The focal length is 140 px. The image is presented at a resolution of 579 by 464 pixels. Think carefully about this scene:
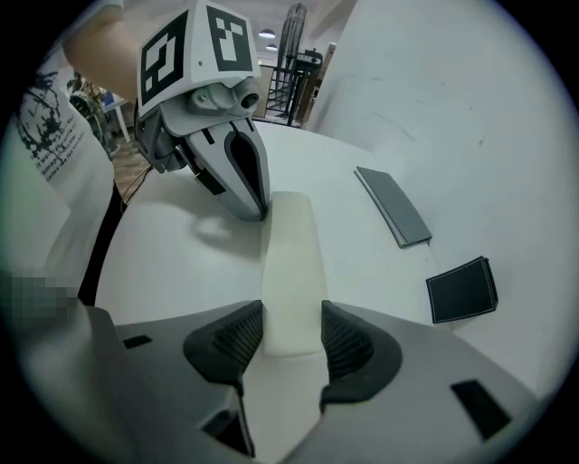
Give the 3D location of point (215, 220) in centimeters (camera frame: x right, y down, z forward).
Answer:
(-9.7, -1.3, 16.4)

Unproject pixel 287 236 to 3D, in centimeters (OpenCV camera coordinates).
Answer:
(-0.3, 0.6, 13.4)

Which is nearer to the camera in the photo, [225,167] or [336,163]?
[225,167]

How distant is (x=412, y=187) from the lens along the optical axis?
0.31m

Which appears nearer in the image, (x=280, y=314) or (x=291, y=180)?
(x=280, y=314)

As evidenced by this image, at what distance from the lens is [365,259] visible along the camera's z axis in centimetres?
19.4

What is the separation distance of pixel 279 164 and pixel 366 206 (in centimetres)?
19.9

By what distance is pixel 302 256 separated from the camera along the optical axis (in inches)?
5.01

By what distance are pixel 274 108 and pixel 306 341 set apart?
10.764ft

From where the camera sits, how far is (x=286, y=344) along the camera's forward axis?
9.7cm

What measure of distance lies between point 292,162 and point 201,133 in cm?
21.9

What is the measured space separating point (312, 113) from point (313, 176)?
164.0cm

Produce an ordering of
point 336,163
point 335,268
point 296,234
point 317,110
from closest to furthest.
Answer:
point 296,234 → point 335,268 → point 336,163 → point 317,110

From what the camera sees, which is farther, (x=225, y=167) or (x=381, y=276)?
(x=381, y=276)

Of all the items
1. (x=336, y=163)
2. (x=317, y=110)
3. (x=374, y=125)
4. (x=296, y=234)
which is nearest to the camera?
(x=296, y=234)

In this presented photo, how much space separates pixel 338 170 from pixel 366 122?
1.520ft

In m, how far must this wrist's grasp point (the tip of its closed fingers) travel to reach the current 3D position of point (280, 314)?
0.02

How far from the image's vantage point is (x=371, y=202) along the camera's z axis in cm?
27.3

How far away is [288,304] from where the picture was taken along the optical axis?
10.9 cm

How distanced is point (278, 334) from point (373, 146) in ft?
2.20

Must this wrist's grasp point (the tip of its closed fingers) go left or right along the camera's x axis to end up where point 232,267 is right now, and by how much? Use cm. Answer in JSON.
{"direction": "left", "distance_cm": 5.6}

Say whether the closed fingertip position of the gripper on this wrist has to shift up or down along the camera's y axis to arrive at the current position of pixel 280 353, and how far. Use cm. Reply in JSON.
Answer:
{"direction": "down", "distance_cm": 5.3}

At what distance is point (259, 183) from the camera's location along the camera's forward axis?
143 millimetres

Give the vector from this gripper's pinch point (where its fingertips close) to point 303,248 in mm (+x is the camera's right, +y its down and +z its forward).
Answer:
(19, -36, 24)

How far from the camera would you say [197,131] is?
3.00 inches

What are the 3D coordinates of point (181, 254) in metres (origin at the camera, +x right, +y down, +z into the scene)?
(-0.125, 0.027, 0.132)

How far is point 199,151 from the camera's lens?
8.1cm
